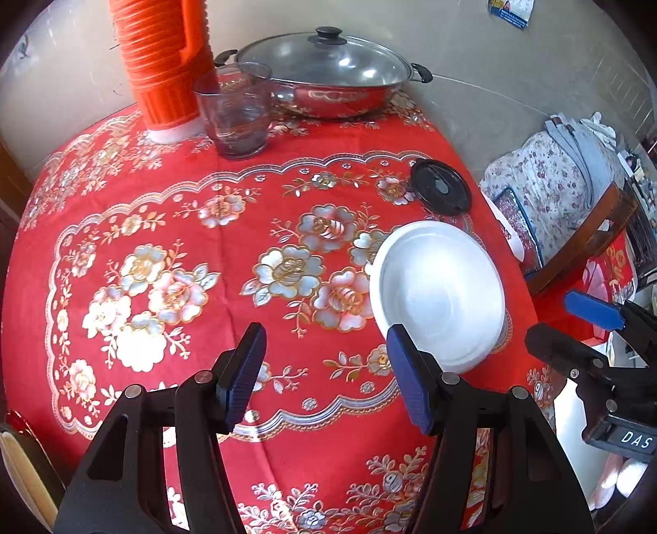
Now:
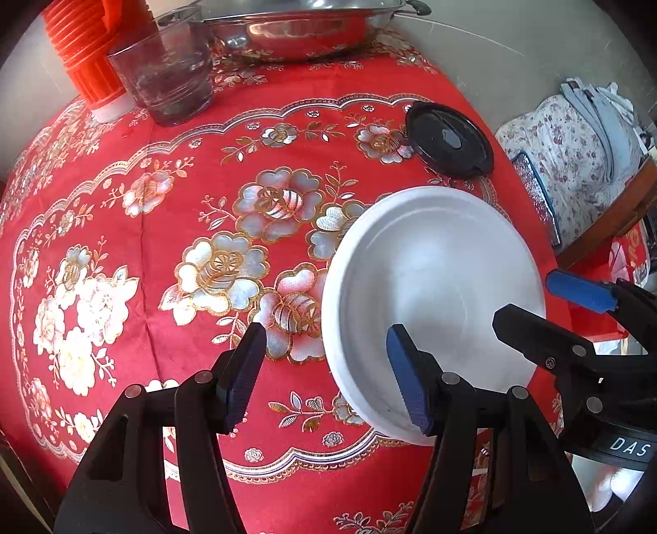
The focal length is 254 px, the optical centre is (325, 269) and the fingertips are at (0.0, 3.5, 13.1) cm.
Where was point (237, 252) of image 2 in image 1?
[301, 259]
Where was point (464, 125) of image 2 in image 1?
[451, 175]
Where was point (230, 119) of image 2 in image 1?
[286, 163]
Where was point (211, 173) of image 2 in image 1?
[276, 203]
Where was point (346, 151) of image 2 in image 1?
[371, 195]
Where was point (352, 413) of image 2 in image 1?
[380, 367]
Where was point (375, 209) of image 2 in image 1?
[396, 234]
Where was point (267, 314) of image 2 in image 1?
[324, 299]
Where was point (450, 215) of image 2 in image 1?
[442, 240]
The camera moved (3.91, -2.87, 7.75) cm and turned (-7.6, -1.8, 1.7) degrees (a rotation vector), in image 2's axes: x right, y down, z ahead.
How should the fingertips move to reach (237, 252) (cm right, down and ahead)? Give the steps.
In image 1: (301, 259)
Lens distortion: small
With the camera's turn undone = (301, 259) rotated by (7.6, 1.8, -1.7) degrees = (308, 226)
Shift in x = 308 − 237 = 71 px
Pixels from centre = 308 − 325 = -17 px
Depth = (focal length × move right − pixels from centre × move ahead) ÷ shift = (254 × 3.91 − (-17) × 7.75) ÷ 71 = (993.14 − (-131.75)) ÷ 71 = 1124.89 ÷ 71 = 15.8 cm
Right of the camera ≈ -5.7 cm
Down from the camera ≈ -1.1 cm
From the fingertips = (right, down, depth) − fingertips = (-5.7, -1.1, 15.8) − (0.0, 3.5, 13.1) = (-5.7, -4.6, 2.7) cm
Is that point where the fingertips would close? no
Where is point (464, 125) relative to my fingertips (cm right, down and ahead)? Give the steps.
In image 1: (451, 175)
Lens distortion: too large to triangulate
Estimated depth ≈ 17.7 cm
Right of the camera ≈ 12.6 cm
Down from the camera ≈ -13.0 cm
From the fingertips = (right, down, depth) − fingertips = (12.6, -13.0, 17.7) − (0.0, 3.5, 13.1) = (12.6, -16.5, 4.6) cm
Is that point where the fingertips would close? no
